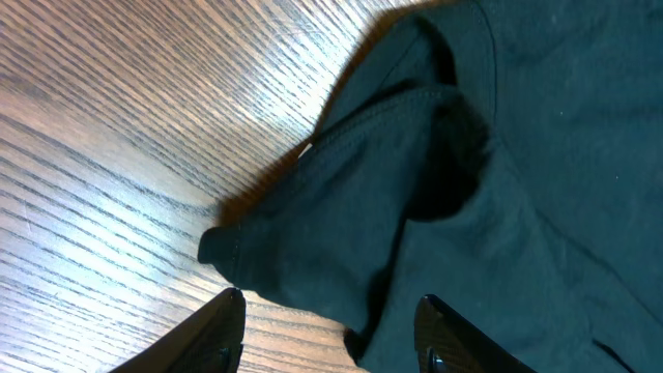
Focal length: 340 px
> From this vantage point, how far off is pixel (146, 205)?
153mm.
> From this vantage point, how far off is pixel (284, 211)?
153mm.
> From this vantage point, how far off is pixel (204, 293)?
174mm.
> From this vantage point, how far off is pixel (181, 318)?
176mm.
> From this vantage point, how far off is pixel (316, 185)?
155mm.
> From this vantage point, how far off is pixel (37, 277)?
150mm.
